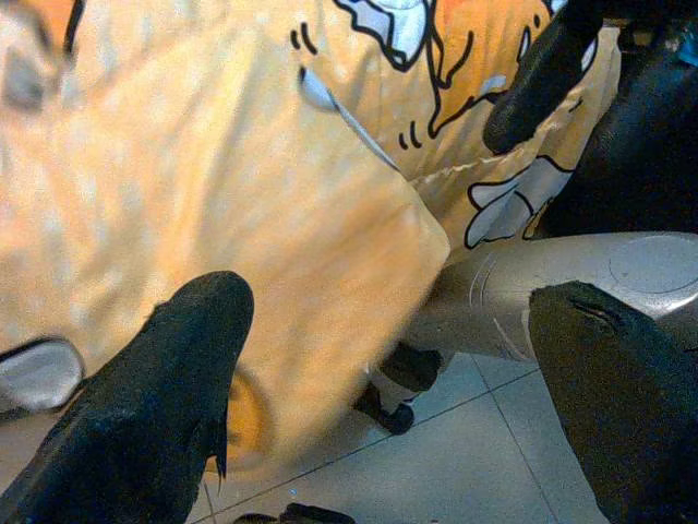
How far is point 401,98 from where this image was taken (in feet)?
1.289

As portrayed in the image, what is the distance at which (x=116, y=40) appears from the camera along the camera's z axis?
268 mm

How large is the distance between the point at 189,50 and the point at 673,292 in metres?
0.343

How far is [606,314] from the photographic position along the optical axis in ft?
0.272

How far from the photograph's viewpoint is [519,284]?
353 millimetres

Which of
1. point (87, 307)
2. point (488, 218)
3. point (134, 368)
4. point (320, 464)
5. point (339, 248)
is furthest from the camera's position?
point (320, 464)

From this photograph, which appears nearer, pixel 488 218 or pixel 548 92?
pixel 548 92

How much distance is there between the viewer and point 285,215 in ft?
0.948

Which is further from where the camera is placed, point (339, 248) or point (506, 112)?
point (339, 248)

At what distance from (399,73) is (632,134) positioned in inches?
10.05

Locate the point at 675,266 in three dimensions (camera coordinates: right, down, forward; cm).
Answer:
(20.4, 0.2, 28.2)

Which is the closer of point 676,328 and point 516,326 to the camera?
point 676,328

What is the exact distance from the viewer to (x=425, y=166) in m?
0.446

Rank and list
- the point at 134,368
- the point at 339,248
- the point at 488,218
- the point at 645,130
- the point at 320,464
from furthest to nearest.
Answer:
the point at 320,464
the point at 488,218
the point at 339,248
the point at 645,130
the point at 134,368

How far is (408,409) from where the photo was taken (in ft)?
2.684

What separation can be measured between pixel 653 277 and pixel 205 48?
1.080ft

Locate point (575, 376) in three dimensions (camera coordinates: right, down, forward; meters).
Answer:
(0.042, 0.021, 0.084)

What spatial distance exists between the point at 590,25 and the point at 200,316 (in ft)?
0.713

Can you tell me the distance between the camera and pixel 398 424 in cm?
80.6

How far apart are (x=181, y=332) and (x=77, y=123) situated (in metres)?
0.257

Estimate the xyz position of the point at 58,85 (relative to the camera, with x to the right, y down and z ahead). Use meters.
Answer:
(-0.181, -0.108, 0.264)

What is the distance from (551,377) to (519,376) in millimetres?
893

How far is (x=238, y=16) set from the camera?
31.2 centimetres
